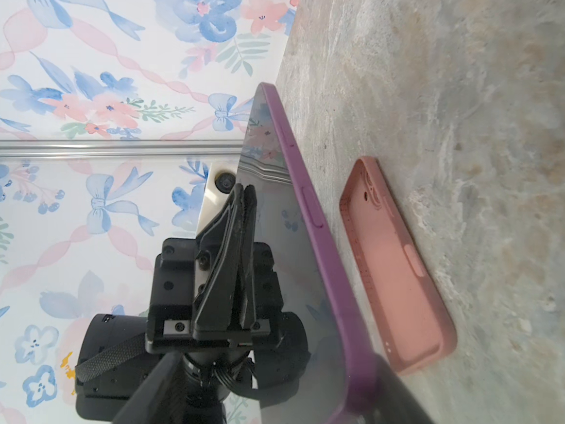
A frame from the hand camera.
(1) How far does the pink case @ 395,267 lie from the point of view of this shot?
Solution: 25.7 cm
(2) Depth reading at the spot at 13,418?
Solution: 60.3 cm
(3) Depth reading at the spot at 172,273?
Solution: 22.4 cm
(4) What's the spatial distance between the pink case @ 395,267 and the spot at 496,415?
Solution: 10.0 cm
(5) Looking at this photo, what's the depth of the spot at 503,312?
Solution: 16.9 cm
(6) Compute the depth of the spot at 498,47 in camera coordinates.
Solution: 15.9 cm
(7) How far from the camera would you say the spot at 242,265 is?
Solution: 18.9 cm
